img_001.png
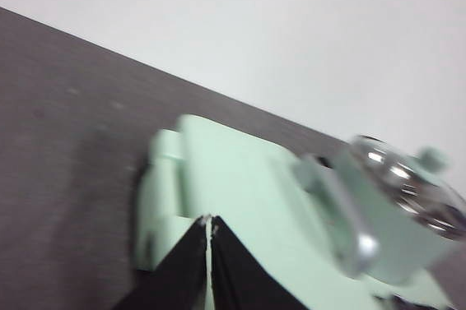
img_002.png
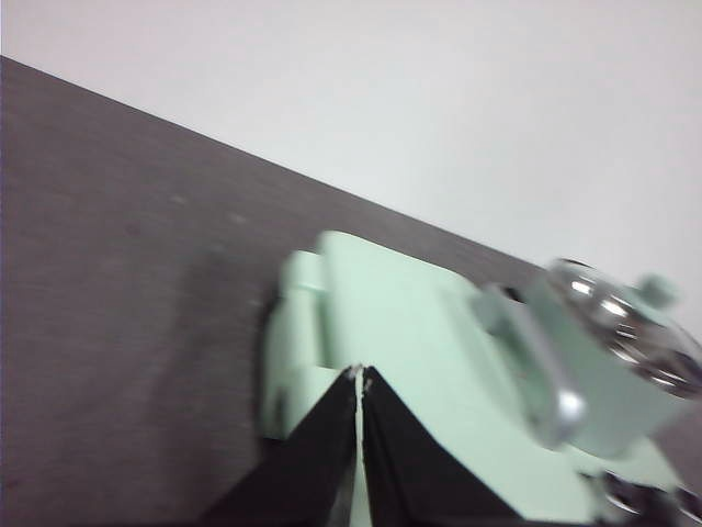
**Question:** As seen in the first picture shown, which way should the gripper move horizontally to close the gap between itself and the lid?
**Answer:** right

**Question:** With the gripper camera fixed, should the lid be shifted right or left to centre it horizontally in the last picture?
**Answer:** left

